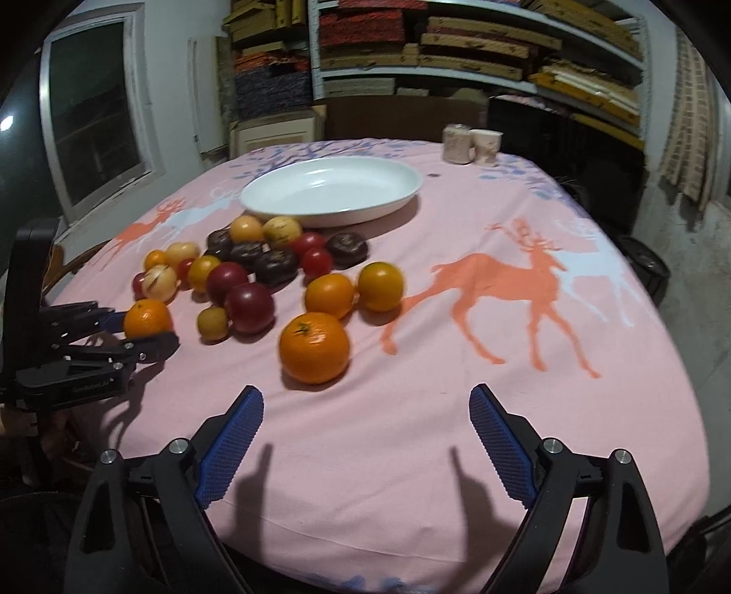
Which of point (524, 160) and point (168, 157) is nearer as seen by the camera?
point (524, 160)

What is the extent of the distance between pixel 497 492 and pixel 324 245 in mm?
246

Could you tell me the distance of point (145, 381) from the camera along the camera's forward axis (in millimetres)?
162

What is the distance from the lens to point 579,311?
20.6cm

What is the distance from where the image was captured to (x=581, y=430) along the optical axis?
5.07 inches

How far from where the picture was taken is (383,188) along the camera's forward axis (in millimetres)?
402

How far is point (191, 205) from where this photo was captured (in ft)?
1.382

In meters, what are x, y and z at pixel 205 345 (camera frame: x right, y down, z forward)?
(-0.127, 0.027, 0.195)

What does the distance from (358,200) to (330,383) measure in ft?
0.923

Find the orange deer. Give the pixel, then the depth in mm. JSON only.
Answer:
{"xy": [511, 292], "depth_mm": 232}

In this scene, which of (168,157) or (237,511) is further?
(168,157)

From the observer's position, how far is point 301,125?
1.298 metres

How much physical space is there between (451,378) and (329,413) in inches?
3.06

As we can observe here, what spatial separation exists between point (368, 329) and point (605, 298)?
0.802 feet

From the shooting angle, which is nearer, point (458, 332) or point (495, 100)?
point (458, 332)

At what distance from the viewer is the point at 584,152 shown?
943 millimetres

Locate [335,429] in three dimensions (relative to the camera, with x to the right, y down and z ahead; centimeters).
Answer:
(-1.8, 6.5, 14.5)

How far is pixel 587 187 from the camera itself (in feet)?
3.419
